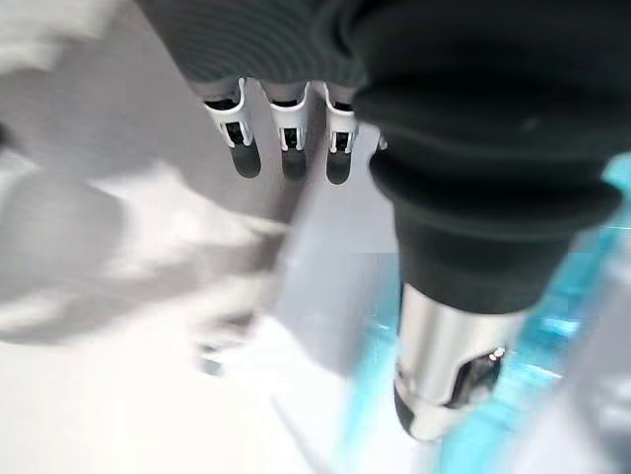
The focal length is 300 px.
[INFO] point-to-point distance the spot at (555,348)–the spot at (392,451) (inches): 6.7
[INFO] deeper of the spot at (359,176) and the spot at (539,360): spot at (359,176)
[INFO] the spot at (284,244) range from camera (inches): 26.1
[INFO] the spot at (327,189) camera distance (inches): 19.1
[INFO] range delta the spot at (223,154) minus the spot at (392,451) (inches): 10.7
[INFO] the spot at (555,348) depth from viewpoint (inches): 8.2
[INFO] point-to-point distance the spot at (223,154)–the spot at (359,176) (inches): 10.8
